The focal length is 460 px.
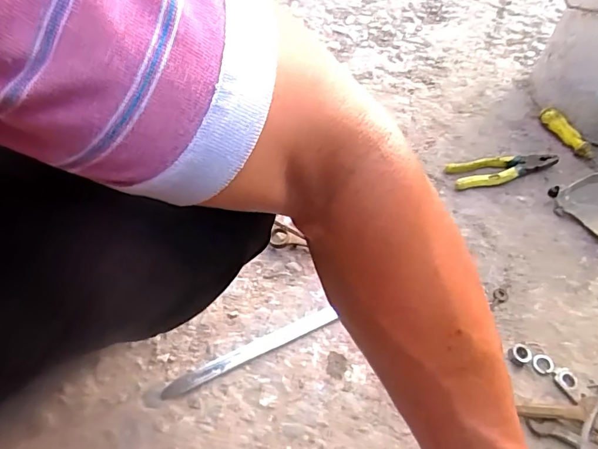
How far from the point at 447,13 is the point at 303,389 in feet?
3.024

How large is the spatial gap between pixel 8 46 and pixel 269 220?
0.160 meters

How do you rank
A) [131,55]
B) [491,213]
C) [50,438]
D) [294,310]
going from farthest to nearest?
[491,213] > [294,310] > [50,438] > [131,55]

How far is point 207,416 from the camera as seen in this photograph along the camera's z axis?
21.18 inches

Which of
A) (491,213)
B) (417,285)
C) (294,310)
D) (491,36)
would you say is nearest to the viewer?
(417,285)

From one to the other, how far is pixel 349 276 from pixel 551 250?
597 mm

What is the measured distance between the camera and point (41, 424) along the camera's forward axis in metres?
0.523

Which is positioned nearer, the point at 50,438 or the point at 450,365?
the point at 450,365

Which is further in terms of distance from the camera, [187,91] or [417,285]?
[417,285]

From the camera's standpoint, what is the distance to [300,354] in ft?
1.924

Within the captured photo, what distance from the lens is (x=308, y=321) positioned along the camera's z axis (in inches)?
24.07

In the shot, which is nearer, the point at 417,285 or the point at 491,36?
the point at 417,285

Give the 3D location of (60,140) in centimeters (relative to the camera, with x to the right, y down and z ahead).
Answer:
(-8.4, -3.0, 16.3)

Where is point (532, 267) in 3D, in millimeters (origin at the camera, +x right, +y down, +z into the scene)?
(347, 64, 688)

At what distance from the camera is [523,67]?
3.166 ft

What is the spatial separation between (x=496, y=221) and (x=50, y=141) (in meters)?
0.691

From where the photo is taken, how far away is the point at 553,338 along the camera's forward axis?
2.050 ft

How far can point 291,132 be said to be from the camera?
7.50 inches

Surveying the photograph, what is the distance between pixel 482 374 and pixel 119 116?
7.86 inches

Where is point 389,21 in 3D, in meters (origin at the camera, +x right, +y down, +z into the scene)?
(0.203, -0.453, 1.036)

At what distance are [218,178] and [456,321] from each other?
0.131 metres

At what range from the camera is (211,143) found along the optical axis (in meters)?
0.169

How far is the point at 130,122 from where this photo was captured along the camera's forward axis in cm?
15.7
